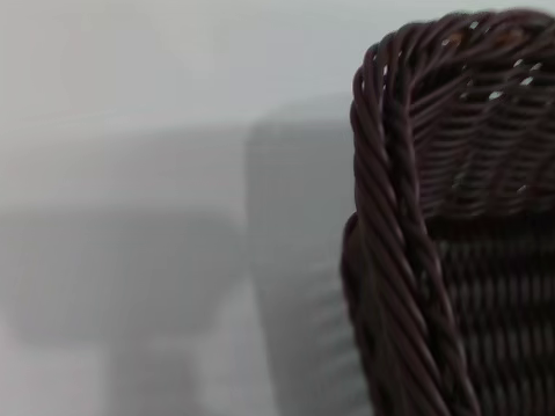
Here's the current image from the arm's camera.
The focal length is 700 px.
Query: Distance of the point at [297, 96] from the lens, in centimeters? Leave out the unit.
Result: 33.5
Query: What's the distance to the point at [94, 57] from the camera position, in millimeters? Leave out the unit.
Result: 319
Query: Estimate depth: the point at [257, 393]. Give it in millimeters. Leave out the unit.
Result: 276
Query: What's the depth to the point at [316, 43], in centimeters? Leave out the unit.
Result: 35.0
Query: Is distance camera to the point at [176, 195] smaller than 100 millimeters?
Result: no
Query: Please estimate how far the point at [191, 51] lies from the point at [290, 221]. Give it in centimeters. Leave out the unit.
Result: 9.3
